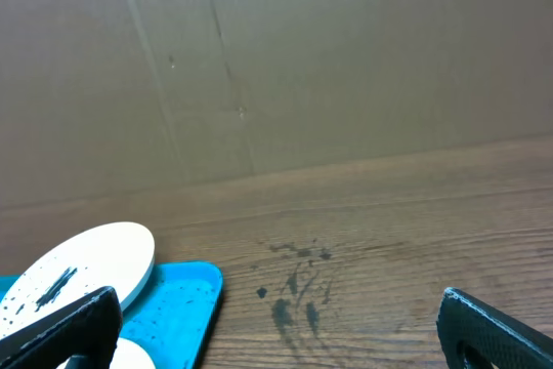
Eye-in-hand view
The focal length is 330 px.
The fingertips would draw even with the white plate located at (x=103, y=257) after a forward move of 11.7 in.
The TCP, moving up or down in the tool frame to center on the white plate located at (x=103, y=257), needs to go 8.3 in down.
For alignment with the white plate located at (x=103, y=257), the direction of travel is left.
